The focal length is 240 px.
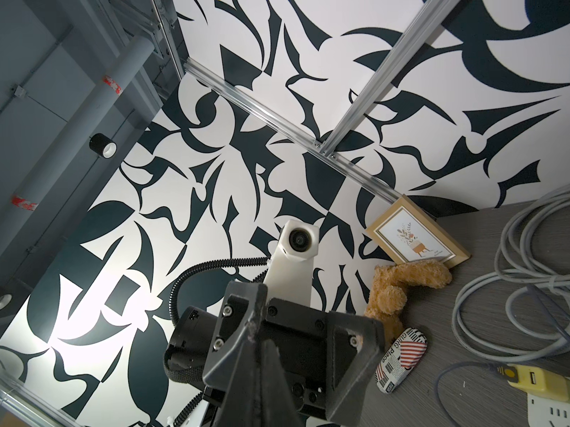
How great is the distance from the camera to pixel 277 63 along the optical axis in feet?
1.929

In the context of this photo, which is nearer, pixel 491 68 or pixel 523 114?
pixel 491 68

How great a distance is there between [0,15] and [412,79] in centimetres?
277.2

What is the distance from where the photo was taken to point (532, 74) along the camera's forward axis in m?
0.387

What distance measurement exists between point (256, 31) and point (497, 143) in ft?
1.756

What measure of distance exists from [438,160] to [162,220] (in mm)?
750

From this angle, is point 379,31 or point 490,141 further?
point 490,141

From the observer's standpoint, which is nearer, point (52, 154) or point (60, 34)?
point (52, 154)

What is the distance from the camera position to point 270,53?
1.877 ft

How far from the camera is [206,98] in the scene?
2.521 feet

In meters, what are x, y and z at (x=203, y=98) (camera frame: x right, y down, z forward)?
(-0.273, -0.354, 0.767)

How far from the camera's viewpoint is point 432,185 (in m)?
0.700

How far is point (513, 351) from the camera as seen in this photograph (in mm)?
424

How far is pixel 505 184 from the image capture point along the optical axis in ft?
1.890

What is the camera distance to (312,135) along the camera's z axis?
77.6 centimetres

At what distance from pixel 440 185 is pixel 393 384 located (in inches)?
18.73

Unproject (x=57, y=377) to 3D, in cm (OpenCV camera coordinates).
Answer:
(-62.5, 42.0, 58.7)

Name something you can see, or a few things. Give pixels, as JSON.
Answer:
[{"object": "grey cable coil", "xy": [523, 277]}]
